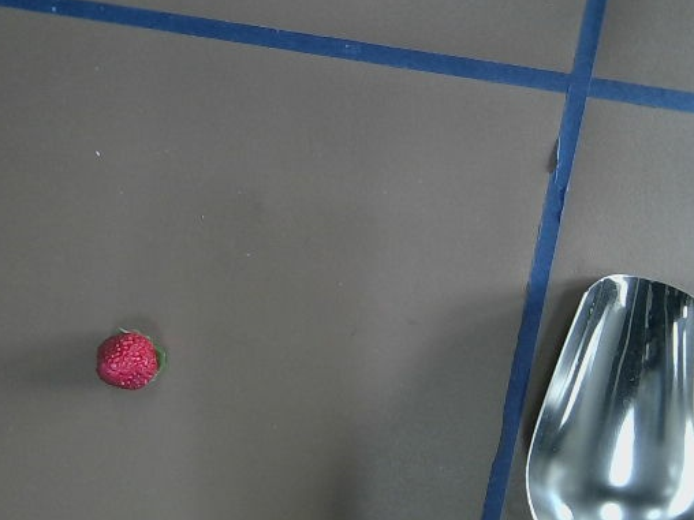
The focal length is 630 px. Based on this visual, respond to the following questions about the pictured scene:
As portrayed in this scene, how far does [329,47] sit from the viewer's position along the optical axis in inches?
13.35

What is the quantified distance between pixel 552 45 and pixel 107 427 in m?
0.323

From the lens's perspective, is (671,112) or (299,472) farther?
(299,472)

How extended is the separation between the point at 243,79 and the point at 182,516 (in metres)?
0.250

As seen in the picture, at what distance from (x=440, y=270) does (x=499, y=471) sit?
0.380 feet

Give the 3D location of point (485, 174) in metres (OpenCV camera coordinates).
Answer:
(0.074, -0.046, 0.334)

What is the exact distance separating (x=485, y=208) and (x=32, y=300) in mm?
261

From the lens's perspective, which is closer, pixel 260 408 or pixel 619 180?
pixel 619 180

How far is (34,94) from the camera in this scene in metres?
0.357

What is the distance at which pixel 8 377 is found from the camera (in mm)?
368

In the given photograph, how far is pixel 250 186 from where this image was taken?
348 millimetres

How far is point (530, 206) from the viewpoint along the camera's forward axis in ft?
1.092

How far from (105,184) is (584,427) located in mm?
287

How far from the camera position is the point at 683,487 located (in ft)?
1.002

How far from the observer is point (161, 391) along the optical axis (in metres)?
0.359

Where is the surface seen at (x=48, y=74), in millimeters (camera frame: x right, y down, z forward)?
(-166, -103, 356)

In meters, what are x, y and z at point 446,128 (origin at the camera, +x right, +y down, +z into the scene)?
(0.053, -0.069, 0.335)

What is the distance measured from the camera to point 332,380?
34.9 centimetres

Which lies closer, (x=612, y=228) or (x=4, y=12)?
(x=612, y=228)

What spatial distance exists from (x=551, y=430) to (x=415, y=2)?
233 millimetres

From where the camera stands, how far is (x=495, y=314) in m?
0.338
